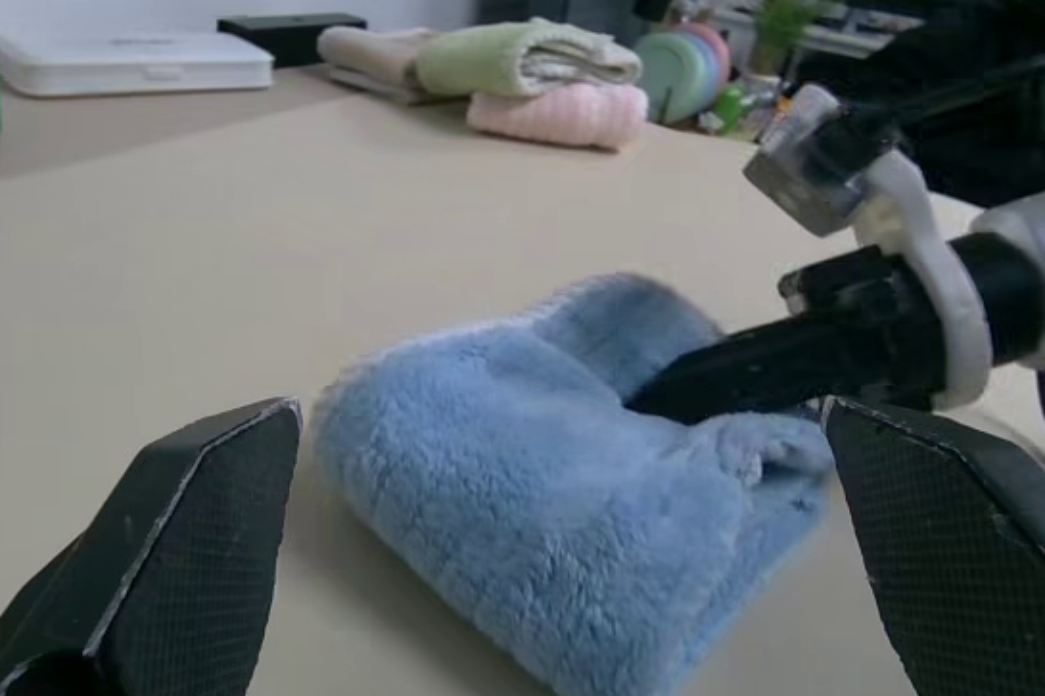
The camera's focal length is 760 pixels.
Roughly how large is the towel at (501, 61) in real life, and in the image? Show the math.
True size ≈ 17.6 cm
Opposite edges: (416, 70), (626, 48)
Size in the image = √((626 − 416)² + (70 − 48)²) = 211 px
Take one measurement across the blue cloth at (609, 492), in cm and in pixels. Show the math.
True size ≈ 11.4 cm
Opposite edges: (445, 333), (735, 615)
Size in the image = √((735 − 445)² + (615 − 333)²) = 405 px
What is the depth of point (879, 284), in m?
0.239
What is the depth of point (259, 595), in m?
0.087
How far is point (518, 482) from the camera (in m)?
0.187
